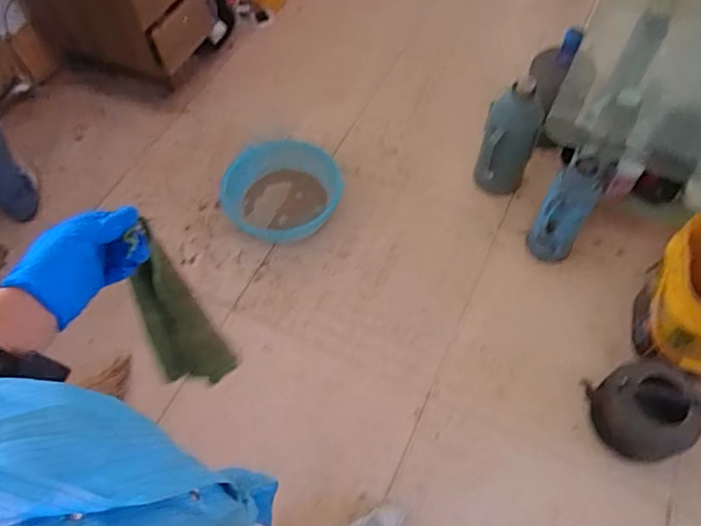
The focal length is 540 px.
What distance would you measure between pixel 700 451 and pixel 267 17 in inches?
84.31

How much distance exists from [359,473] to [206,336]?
0.809 m

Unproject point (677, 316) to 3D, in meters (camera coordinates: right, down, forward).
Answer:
(0.800, 0.131, 1.330)

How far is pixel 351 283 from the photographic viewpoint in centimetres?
163.2

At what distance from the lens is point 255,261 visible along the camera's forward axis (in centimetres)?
169.0

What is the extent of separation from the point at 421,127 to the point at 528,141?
1.591 ft

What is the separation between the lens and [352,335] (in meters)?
1.569

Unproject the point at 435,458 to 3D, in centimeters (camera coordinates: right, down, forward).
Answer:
(21.5, 49.4, 137.8)

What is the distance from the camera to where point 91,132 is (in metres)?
2.034

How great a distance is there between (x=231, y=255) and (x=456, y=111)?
1.020 metres

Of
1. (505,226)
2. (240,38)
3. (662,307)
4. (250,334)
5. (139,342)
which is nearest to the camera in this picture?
(139,342)

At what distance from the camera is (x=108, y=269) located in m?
0.565

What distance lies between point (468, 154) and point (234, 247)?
886mm

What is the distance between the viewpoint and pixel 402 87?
2.121 m

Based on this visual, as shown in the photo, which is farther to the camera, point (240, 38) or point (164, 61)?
point (240, 38)

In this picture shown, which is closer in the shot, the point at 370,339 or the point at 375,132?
the point at 370,339

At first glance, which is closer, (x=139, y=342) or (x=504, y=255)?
(x=139, y=342)

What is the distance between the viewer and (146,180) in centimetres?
186.6

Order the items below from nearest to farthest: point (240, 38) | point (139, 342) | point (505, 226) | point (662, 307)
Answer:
point (139, 342)
point (662, 307)
point (505, 226)
point (240, 38)

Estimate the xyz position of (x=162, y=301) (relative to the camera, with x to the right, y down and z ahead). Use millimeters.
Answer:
(-232, 47, 672)

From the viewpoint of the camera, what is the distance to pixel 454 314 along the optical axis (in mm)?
1602

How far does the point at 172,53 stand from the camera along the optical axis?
191.0 centimetres

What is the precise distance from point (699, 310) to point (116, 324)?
1279 millimetres
